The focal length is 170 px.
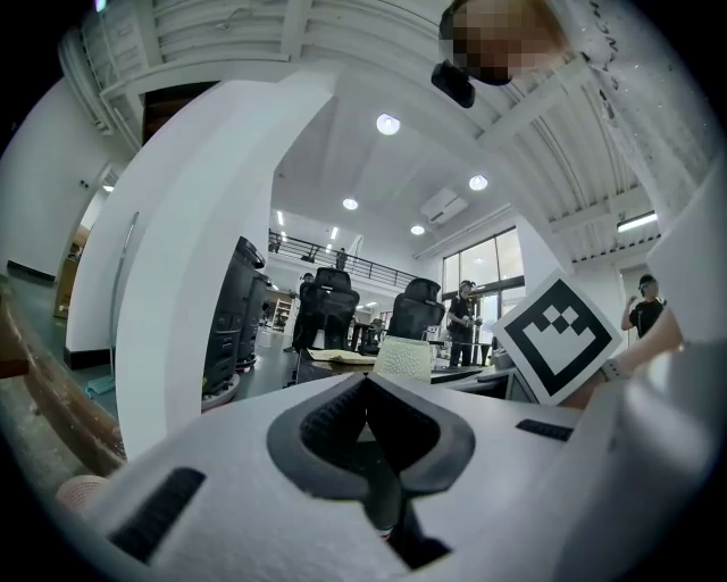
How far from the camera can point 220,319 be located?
780 mm

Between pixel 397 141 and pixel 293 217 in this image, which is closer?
pixel 397 141

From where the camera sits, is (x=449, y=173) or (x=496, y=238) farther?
(x=496, y=238)

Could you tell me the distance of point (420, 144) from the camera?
374.5cm

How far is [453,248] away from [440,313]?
7092mm

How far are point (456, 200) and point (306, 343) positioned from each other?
6301mm

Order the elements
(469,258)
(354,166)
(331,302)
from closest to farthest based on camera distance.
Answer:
(331,302) → (354,166) → (469,258)

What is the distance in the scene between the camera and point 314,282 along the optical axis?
1.39 metres

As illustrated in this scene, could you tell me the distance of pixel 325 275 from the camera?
140.8cm

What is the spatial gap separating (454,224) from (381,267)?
3492mm

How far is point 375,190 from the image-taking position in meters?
5.53

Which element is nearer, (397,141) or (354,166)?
(397,141)

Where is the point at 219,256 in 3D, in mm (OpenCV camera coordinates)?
(-486, -112, 473)

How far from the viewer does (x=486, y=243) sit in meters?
5.97

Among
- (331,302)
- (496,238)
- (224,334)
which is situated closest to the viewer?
(224,334)

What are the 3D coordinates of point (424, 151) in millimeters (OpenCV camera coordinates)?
(1688, -3874, 3914)

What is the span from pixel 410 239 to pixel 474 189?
11.716 ft

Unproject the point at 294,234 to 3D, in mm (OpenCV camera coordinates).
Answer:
(-3049, -2412, 7060)

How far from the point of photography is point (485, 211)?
494.1 centimetres

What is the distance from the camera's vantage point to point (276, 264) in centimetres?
526.6

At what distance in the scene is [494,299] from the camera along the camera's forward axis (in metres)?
5.57

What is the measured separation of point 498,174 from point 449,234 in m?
5.58

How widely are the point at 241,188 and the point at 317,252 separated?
258.09 inches
